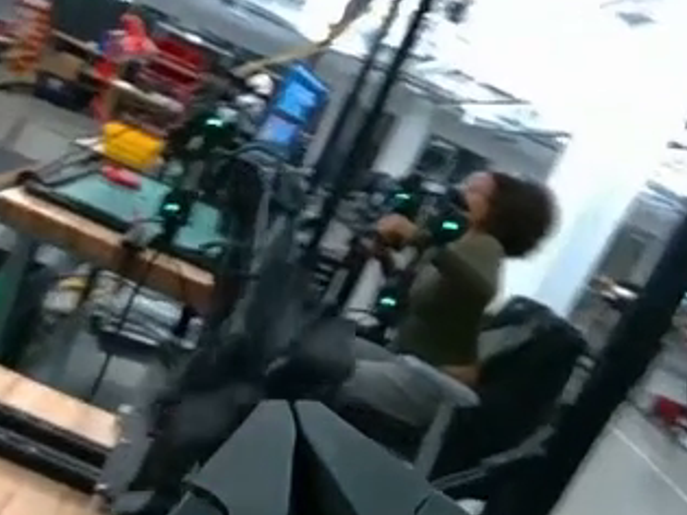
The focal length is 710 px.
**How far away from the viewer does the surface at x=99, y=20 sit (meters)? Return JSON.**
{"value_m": 5.174}

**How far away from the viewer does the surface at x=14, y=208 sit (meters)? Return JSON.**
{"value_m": 1.682}

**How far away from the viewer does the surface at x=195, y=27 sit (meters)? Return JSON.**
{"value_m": 5.203}

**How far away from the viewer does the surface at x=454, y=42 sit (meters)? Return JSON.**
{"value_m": 5.207}

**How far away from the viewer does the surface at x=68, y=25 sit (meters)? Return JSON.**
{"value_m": 5.155}

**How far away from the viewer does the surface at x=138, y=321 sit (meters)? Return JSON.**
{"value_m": 2.914}

